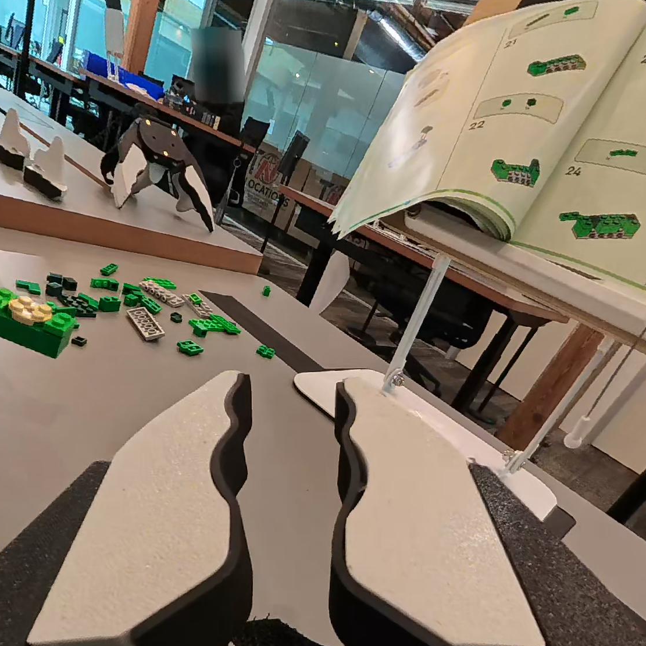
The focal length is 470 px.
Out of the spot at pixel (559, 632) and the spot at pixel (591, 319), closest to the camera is the spot at pixel (559, 632).
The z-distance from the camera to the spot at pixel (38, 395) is 25 cm.
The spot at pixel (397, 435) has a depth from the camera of 10 cm.
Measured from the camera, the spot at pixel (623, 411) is 327 cm away.
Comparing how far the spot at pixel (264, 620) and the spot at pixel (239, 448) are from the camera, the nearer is the spot at pixel (239, 448).
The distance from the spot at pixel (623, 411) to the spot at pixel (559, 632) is 383 cm.
